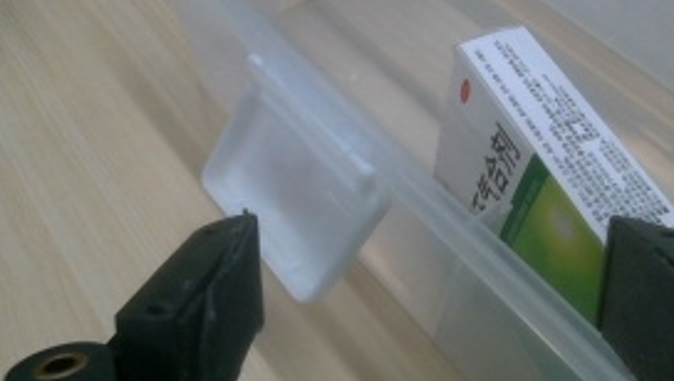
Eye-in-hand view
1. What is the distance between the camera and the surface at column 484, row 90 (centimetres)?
17.5 centimetres
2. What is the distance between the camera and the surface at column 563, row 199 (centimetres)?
15.1 centimetres
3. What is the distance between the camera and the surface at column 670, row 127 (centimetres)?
28.1 centimetres
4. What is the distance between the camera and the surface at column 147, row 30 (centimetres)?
33.2 centimetres
